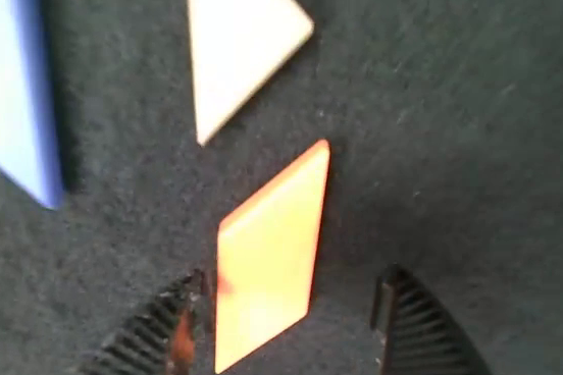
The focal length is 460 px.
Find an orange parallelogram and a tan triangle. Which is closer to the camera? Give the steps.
Orange parallelogram: at (268, 236), depth: about 12.1 cm
Tan triangle: at (248, 25), depth: about 9.5 cm
Depths: 9.5 < 12.1
Closer: tan triangle
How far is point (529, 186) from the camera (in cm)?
11.7
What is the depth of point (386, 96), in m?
0.11
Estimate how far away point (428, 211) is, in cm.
12.1
